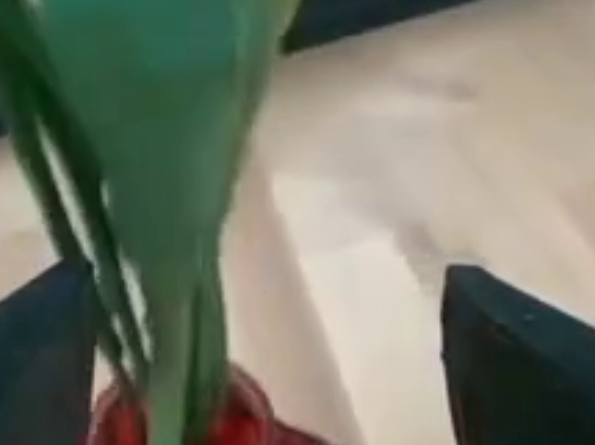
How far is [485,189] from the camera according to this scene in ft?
1.10

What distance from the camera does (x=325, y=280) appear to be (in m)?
0.32

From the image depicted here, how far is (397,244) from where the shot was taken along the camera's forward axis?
1.055 ft

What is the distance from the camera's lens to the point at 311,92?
38.8cm

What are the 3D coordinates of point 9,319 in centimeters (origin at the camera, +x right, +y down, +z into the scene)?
(-2.7, 0.9, 8.3)

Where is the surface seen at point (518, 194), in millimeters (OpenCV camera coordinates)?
(77, -11, 331)

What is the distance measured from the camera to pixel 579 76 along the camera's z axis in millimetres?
372

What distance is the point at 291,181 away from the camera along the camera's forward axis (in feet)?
1.16

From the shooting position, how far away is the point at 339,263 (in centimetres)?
31.9

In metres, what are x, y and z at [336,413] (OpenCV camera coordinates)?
(0.010, 0.057, 0.278)

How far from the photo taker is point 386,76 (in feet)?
1.28

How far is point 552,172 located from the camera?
336mm
